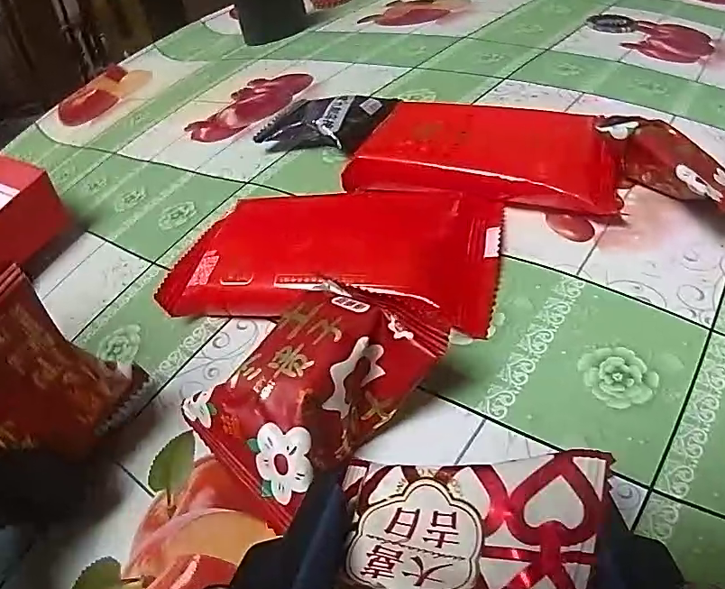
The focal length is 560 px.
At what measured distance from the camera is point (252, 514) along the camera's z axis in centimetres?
13.4

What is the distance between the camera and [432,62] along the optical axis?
32.3 centimetres

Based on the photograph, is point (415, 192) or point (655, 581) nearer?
point (655, 581)

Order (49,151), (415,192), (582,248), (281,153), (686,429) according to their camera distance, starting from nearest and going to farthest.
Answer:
1. (686,429)
2. (582,248)
3. (415,192)
4. (281,153)
5. (49,151)

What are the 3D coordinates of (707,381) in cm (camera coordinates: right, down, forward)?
(9.5, 2.3, 13.1)

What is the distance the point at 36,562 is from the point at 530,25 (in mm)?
413

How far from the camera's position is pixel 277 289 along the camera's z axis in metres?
0.176

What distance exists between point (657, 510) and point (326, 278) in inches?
4.52

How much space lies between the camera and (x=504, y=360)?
0.497ft

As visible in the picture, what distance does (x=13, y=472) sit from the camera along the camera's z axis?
0.391 ft

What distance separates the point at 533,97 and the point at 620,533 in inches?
9.27

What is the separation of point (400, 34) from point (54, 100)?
12.671 ft

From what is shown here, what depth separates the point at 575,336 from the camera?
15.2cm

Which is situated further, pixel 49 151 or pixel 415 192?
pixel 49 151

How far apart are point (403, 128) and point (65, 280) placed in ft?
0.556

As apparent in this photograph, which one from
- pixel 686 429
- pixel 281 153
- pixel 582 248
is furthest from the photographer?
pixel 281 153

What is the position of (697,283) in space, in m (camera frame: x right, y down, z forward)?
(0.107, -0.006, 0.156)

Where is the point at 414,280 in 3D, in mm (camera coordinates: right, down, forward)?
(15, -4, 165)

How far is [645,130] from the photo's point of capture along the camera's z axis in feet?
0.601

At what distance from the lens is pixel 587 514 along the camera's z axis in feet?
0.292

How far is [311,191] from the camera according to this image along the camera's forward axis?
237 millimetres

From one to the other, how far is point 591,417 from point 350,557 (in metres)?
0.073
